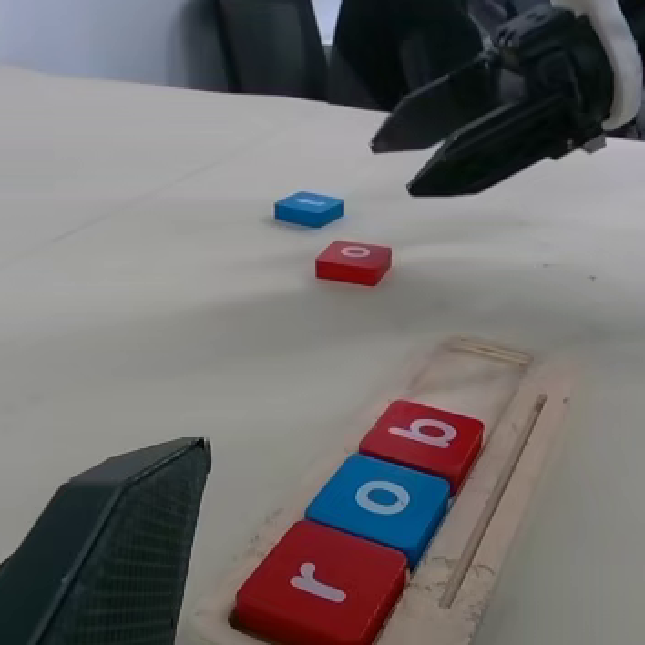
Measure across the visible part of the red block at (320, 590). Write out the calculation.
Actual span ≈ 2.9 cm
Edge pixels: (257, 566), (386, 616)
Apparent span = √((386 − 257)² + (616 − 566)²) = 138 px
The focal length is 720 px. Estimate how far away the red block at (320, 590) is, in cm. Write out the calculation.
Distance from the camera = focal length × actual span ÷ apparent span = 720 × 2.9 ÷ 138 = 15.1 cm
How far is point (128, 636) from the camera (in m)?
0.072
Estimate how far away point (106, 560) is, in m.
0.067
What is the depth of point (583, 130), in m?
0.292
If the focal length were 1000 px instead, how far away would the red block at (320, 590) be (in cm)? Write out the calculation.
Distance from the camera = focal length × actual span ÷ apparent span = 1000 × 2.9 ÷ 138 = 21.0 cm
